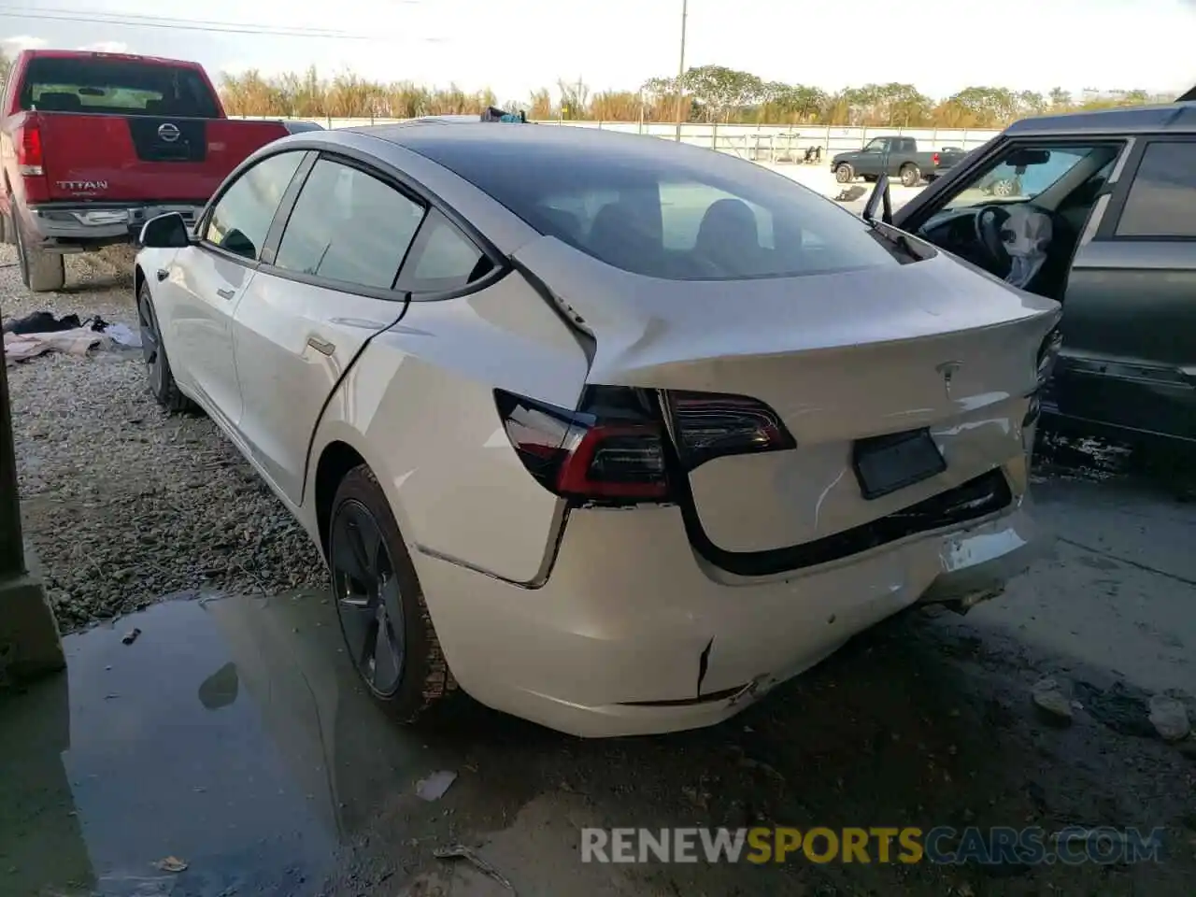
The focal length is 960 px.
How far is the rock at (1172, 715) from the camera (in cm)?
266.0
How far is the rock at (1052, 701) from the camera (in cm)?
272.3
